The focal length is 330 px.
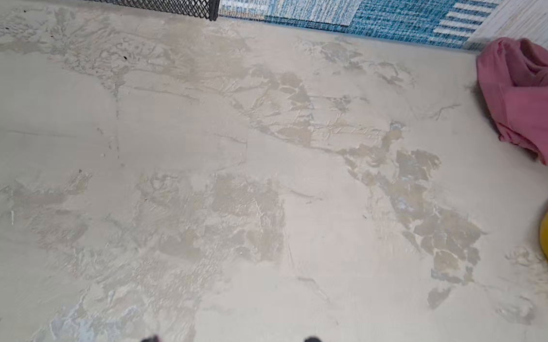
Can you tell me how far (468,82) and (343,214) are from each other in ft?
1.026

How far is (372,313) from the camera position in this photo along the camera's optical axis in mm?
313

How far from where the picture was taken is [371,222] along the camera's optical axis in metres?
0.357

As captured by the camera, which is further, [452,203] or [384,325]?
[452,203]

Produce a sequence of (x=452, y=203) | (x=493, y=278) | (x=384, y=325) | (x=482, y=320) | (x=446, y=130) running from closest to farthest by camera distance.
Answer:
(x=384, y=325), (x=482, y=320), (x=493, y=278), (x=452, y=203), (x=446, y=130)

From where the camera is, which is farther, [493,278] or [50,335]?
[493,278]

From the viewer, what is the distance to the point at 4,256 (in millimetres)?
235

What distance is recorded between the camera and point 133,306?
0.823 ft

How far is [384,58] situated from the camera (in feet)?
1.597

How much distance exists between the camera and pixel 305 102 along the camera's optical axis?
0.405m

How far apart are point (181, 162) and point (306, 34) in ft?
0.851

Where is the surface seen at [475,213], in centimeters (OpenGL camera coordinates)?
(22.4, -4.5, -40.6)

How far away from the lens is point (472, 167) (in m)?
0.439

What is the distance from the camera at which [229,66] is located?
0.396 meters

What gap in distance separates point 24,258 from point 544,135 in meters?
0.568

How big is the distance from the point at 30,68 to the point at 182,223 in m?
0.226

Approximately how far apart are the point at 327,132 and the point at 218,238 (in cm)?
18.0

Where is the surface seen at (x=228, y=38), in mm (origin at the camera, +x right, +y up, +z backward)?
(-62, 160, -417)

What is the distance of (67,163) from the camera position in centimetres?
28.4

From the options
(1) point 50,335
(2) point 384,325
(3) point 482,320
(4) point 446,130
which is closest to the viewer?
(1) point 50,335

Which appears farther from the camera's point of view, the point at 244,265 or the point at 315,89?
the point at 315,89

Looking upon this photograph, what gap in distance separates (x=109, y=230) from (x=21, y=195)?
0.082 m

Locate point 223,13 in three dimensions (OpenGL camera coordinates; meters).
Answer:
(-0.075, 0.208, -0.457)
